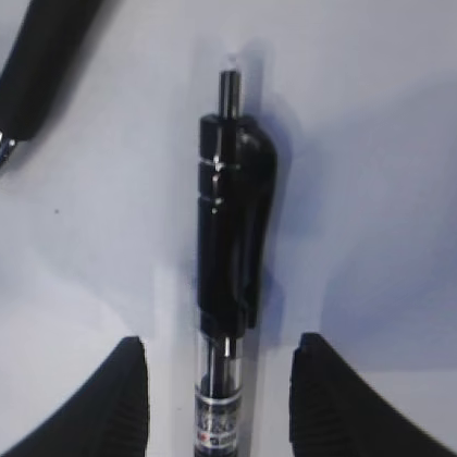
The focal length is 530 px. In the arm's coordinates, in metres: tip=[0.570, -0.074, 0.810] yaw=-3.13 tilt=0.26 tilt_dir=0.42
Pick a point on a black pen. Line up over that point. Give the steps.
Black pen: at (224, 304)
Where the gripper would land: (217, 347)
Gap right in the picture: about 0.001 m
Gap up in the picture: about 0.012 m
Picture right, in the arm's axes = (cos(yaw), sin(yaw)) = (cos(-3.13), sin(-3.13)) = (-1.000, -0.012)
Picture up, in the arm's axes = (-sin(yaw), cos(yaw)) = (0.012, -1.000)
Move = gap right * picture right + gap up * picture up = 0.001 * (-1.000, -0.012) + 0.012 * (0.012, -1.000) = (-0.001, -0.012) m
Goal = tip + move = (0.570, -0.074) + (-0.001, -0.012) = (0.569, -0.086) m
Length of the move = sqrt((-0.001)^2 + (-0.012)^2) = 0.012 m
Lined up already (within 0.02 m)? 0.012 < 0.02, so yes
